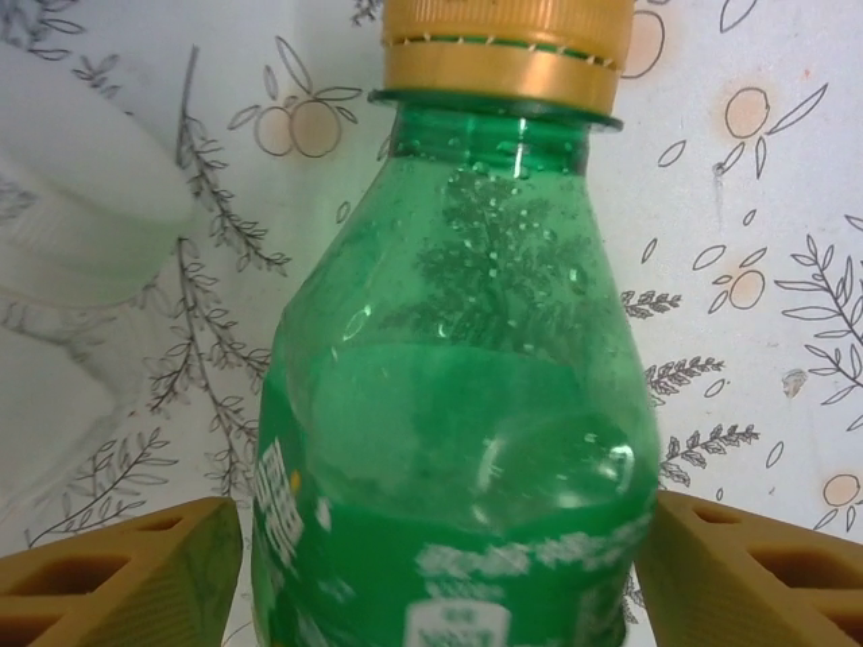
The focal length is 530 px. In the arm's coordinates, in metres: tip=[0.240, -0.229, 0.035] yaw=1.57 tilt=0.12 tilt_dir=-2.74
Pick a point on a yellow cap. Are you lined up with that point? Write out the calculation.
Yellow cap: pixel (544, 50)
Going straight down, the gripper lands at: (441, 435)
Error right in the image ≈ 0.014 m
Error up in the image ≈ 0.073 m
Image right, in the arm's axes = (cos(yaw), sin(yaw)) = (cos(1.57), sin(1.57)) = (0.001, 1.000)
Image up, in the arm's axes = (-sin(yaw), cos(yaw)) = (-1.000, 0.001)
Move = error right × image right + error up × image up = 0.014 × (0.001, 1.000) + 0.073 × (-1.000, 0.001) = (-0.073, 0.014) m
New position = tip + move = (0.240, -0.229) + (-0.073, 0.014) = (0.167, -0.215) m
Distance to move = √((-0.073)² + 0.014²) = 0.074 m
Lined up (within 0.02 m)? 0.074 ≥ 0.02, so no
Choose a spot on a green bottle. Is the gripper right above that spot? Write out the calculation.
Green bottle: pixel (456, 477)
Going straight down, the gripper lands at: (441, 435)
Error right in the image ≈ 0.004 m
Error up in the image ≈ 0.027 m, after correcting for the viewing angle (in raw pixels, the point is below the landing spot)
Image right, in the arm's axes = (cos(yaw), sin(yaw)) = (cos(1.57), sin(1.57)) = (0.001, 1.000)
Image up, in the arm's axes = (-sin(yaw), cos(yaw)) = (-1.000, 0.001)
Move = error right × image right + error up × image up = 0.004 × (0.001, 1.000) + 0.027 × (-1.000, 0.001) = (-0.027, 0.004) m
New position = tip + move = (0.240, -0.229) + (-0.027, 0.004) = (0.213, -0.225) m
Distance to move = √((-0.027)² + 0.004²) = 0.027 m
Lined up (within 0.02 m)? 0.027 ≥ 0.02, so no
